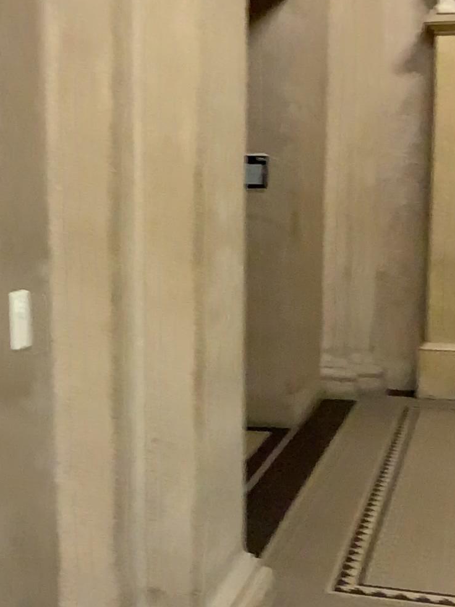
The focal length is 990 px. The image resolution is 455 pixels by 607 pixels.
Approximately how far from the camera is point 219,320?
300 centimetres

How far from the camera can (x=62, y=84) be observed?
2.51 meters

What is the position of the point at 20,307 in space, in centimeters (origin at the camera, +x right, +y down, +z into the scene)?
(-52, 1, 246)

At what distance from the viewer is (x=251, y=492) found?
473 centimetres

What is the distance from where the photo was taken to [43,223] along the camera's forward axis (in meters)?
2.54

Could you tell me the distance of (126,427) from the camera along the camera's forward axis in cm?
277

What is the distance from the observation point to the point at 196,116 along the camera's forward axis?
2752 mm

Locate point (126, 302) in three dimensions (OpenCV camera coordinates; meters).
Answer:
(-0.28, 0.00, 2.72)

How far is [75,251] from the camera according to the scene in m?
2.57

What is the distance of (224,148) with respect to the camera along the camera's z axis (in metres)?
2.95

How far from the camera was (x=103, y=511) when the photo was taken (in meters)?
2.71
